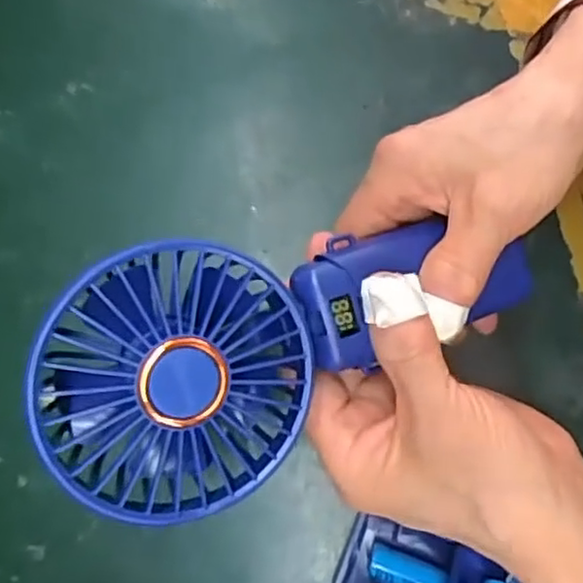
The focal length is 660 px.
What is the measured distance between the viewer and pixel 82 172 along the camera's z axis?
1.119ft

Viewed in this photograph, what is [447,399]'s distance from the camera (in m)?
0.209

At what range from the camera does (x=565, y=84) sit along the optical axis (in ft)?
0.722

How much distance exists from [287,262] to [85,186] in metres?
0.111

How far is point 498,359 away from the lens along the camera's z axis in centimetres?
31.0

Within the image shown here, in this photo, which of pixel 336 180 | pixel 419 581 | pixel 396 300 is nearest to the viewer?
pixel 396 300

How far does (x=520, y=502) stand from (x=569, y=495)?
18 mm

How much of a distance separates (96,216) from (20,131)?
65 mm

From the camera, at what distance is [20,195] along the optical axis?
13.49 inches

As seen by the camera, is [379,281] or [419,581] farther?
[419,581]

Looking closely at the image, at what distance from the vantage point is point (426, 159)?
227 mm

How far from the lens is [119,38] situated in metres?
0.350

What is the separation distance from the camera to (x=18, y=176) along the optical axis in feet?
1.131

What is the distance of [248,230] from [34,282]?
0.106 meters

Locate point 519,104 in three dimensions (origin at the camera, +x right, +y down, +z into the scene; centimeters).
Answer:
(8.0, -6.6, 21.9)

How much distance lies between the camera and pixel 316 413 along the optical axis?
0.787 ft

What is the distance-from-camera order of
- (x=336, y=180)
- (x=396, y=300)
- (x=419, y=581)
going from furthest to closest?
1. (x=336, y=180)
2. (x=419, y=581)
3. (x=396, y=300)

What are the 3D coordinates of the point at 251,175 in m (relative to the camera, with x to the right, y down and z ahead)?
(-0.020, -0.060, 0.334)

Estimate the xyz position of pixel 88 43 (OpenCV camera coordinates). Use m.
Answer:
(-0.109, -0.135, 0.353)

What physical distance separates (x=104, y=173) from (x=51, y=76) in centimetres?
6.5

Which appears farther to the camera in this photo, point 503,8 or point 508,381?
point 503,8

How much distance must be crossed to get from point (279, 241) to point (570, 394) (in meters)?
0.155

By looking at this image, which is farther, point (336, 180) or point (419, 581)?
point (336, 180)
